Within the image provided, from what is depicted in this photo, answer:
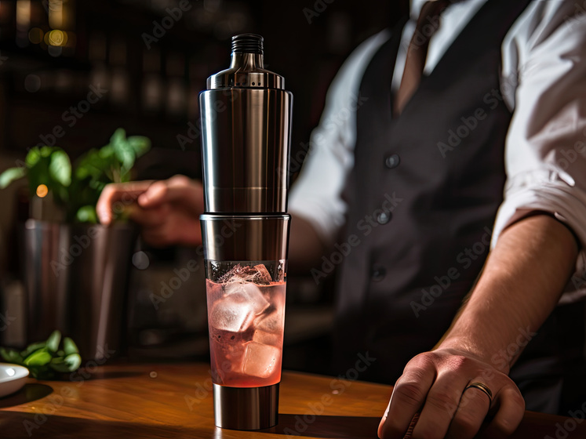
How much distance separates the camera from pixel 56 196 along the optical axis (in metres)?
0.93

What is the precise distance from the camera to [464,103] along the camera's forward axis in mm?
1296

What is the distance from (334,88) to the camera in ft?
5.55

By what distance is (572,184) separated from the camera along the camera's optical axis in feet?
3.09

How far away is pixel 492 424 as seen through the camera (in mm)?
561

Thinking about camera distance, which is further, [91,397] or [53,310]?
[53,310]

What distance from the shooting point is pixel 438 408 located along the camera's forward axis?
1.75ft

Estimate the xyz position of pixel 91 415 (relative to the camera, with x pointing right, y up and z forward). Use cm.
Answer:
(-22, -21, 62)

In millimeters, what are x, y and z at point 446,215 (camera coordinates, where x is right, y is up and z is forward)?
(336, 8, 1308)

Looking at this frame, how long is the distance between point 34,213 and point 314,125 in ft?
8.59

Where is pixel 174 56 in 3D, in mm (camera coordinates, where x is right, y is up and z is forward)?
(-617, 848, 3046)

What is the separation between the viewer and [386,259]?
1.37 metres

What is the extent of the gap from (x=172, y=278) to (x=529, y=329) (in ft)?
6.85

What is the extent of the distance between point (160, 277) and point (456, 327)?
2105 millimetres

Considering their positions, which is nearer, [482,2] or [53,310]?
[53,310]

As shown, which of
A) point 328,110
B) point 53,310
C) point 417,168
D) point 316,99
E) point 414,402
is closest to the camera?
point 414,402

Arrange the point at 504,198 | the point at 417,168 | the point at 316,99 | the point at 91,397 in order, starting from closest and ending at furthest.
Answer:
1. the point at 91,397
2. the point at 504,198
3. the point at 417,168
4. the point at 316,99

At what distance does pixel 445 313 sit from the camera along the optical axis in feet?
4.39

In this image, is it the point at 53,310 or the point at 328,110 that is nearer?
the point at 53,310

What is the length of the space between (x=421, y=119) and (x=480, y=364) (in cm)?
82

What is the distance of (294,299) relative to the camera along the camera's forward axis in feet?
10.9

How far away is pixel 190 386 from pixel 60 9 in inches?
75.5

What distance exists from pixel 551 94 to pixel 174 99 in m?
2.25
